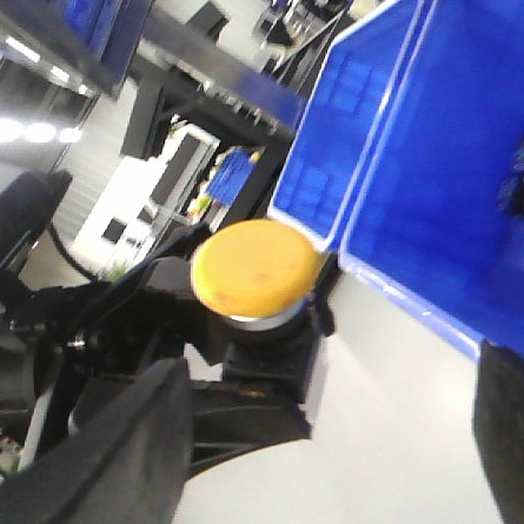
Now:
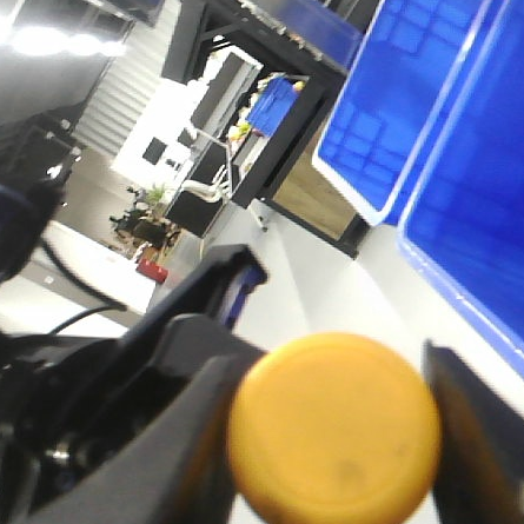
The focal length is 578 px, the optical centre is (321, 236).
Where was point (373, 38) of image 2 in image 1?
[316, 102]
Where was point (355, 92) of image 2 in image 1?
[302, 149]
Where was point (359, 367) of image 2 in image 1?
[279, 230]
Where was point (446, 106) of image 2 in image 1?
[373, 145]
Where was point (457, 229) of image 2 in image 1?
[391, 245]
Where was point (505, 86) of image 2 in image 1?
[419, 125]
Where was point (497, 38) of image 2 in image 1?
[408, 87]
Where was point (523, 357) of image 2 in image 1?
[433, 315]
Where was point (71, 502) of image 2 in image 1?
on the gripper
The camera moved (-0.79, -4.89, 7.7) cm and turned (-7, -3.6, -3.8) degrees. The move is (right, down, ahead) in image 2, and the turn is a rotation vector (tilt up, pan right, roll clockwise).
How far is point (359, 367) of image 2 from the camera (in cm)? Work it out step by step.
Match in image 1: (279, 230)
Lens distortion: small
Corrected for the turn = (279, 230) rotated by (7, 3.6, 3.8) degrees = (318, 157)
Parallax in y = 157 - 367 = -210 px
Pixels from centre = 157 - 236 = -79 px
Depth = (focal length · move down - pixels from centre · move ahead) / parallax = (578 · (-4.89) - (-79) · 7.7) / (-210) = (-2826.42 - (-608.3)) / (-210) = -2218.12 / (-210) = 10.6 cm
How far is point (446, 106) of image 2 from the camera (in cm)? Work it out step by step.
Match in image 1: (373, 145)
Lens distortion: small
Corrected for the turn = (373, 145) rotated by (7, 3.6, 3.8) degrees = (420, 75)
Parallax in y = 75 - 106 = -31 px
Pixels from centre = 75 - 236 = -161 px
Depth = (focal length · move down - pixels from centre · move ahead) / parallax = (578 · (-4.89) - (-161) · 7.7) / (-31) = (-2826.42 - (-1239.7)) / (-31) = -1586.72 / (-31) = 51.2 cm
